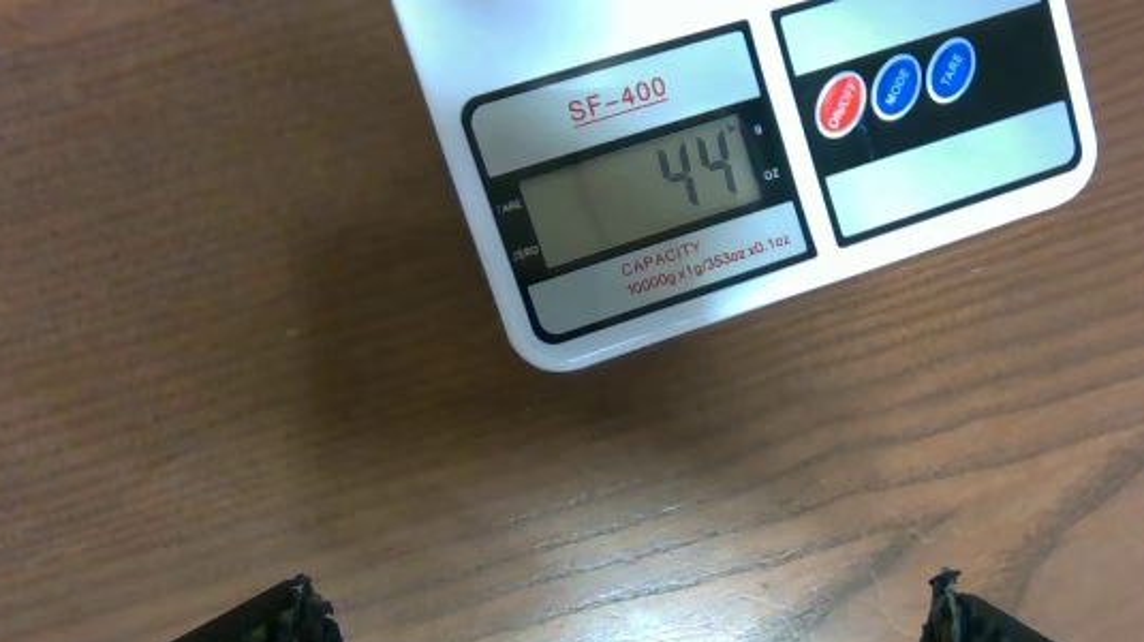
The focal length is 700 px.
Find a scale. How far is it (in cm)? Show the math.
Position in the image: (710, 153)
Endpoints: (456, 185), (1083, 185)
Apparent span = 1083 - 456 = 627 px
Physical span ≈ 15.0 cm
Distance from the camera = focal length × physical span / apparent span = 700 × 15.0 / 627 = 16.7 cm
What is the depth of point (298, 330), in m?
0.161
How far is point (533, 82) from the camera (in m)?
0.147
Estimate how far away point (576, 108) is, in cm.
14.9
